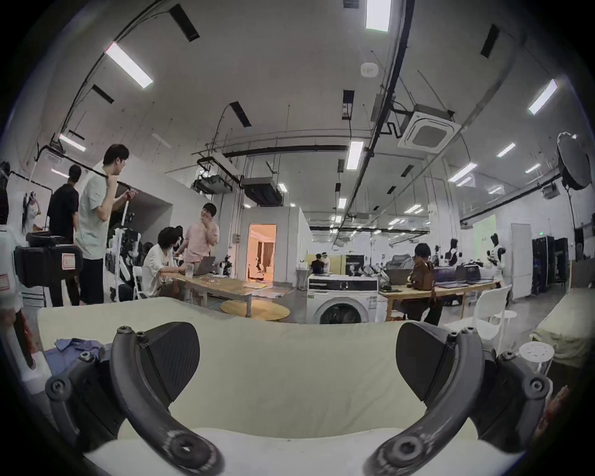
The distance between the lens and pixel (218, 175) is 17.0ft.
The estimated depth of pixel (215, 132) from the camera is 16.5ft.
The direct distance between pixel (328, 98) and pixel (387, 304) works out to 16.3ft.
